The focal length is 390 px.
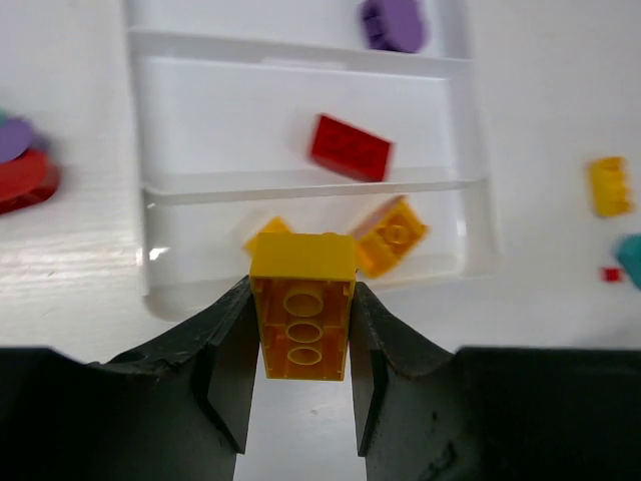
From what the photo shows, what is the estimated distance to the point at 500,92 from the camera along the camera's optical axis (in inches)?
15.13

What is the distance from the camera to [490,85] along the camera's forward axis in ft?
1.248

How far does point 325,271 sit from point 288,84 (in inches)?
8.79

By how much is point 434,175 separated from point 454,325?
5.24 inches

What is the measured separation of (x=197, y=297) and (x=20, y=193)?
11.6 centimetres

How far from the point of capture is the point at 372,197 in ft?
1.055

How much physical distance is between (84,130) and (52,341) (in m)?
0.134

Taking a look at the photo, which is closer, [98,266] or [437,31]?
[98,266]

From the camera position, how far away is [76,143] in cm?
24.9

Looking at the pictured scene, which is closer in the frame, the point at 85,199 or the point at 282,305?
the point at 282,305

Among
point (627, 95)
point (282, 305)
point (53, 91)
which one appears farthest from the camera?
point (627, 95)

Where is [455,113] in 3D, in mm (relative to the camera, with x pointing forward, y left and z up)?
(348, -120, 116)

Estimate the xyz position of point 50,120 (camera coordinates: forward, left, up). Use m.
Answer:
(0.245, 0.170, 0.078)

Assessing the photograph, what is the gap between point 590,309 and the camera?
0.414m

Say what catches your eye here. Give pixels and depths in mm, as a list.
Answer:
- yellow brick (303, 264): 123 mm

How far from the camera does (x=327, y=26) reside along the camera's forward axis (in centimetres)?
31.7

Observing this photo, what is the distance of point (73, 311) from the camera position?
0.799 ft

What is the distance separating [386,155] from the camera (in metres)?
0.302
